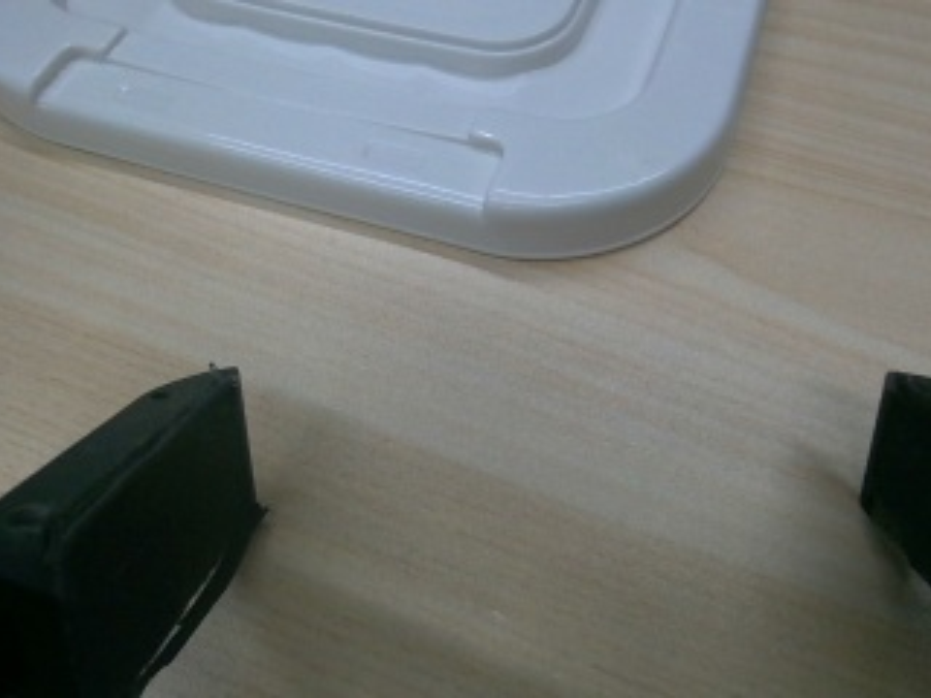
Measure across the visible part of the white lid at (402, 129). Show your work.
Physical size ≈ 13.9 cm
Edge pixels: (30, 129), (728, 129)
Size in the image = 728 − 30 = 698 px
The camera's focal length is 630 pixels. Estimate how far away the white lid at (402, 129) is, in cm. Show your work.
Distance from the camera = focal length × physical size ÷ size in the image = 630 × 13.9 ÷ 698 = 12.5 cm
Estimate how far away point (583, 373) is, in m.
0.107
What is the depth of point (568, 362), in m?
0.108
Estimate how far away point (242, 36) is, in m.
0.137
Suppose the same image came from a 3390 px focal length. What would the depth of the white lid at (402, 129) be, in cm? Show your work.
Distance from the camera = focal length × physical size ÷ size in the image = 3390 × 13.9 ÷ 698 = 67.5 cm
